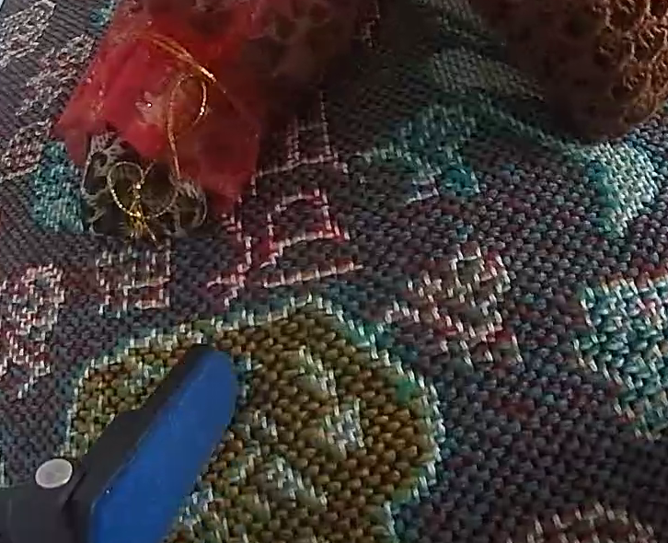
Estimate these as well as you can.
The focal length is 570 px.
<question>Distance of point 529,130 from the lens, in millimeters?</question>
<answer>133 mm</answer>
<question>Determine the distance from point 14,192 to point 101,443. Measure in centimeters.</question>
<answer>11.1 cm</answer>
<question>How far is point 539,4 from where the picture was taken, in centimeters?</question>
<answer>9.7 cm</answer>
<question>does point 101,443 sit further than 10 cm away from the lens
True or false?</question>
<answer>false</answer>
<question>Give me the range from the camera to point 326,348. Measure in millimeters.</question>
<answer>119 mm</answer>
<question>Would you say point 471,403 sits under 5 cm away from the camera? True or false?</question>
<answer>false</answer>
